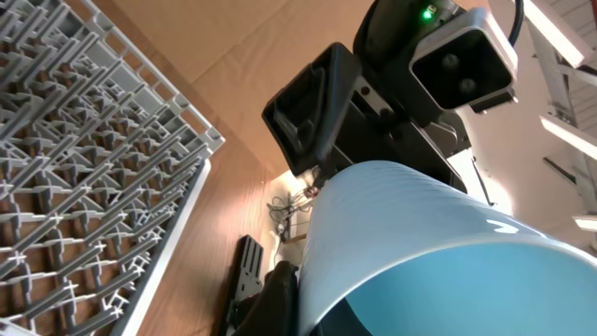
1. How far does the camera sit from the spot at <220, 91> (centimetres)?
87.0
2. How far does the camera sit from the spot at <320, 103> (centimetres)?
14.7
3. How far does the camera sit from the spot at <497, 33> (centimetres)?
15.2
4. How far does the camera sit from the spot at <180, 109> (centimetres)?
63.7
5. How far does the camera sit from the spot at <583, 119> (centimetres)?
336.1
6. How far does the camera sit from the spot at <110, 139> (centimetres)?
51.4
